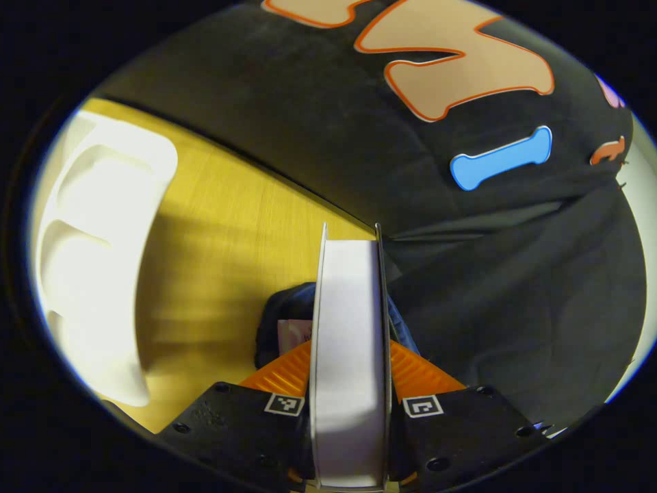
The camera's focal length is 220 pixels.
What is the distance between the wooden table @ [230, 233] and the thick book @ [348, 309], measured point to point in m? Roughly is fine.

Roughly 0.31 m.

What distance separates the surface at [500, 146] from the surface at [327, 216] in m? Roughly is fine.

Best guess: 0.45 m.

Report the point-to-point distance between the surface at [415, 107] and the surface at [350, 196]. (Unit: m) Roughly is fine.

Somewhere around 0.29 m.

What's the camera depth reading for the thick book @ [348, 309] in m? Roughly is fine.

Close to 0.11 m.

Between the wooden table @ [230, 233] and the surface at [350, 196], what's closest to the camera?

The wooden table @ [230, 233] is closer to the camera.

